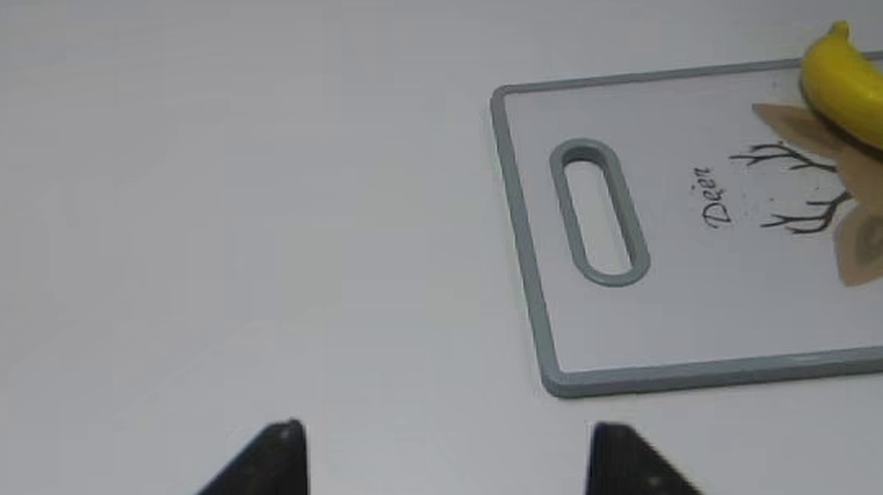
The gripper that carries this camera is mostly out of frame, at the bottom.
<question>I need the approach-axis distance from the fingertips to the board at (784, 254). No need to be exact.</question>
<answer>About 298 mm</answer>
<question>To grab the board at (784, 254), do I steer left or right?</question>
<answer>Right</answer>
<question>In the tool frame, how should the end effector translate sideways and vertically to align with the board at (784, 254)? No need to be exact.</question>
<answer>181 mm to the right / 68 mm down</answer>
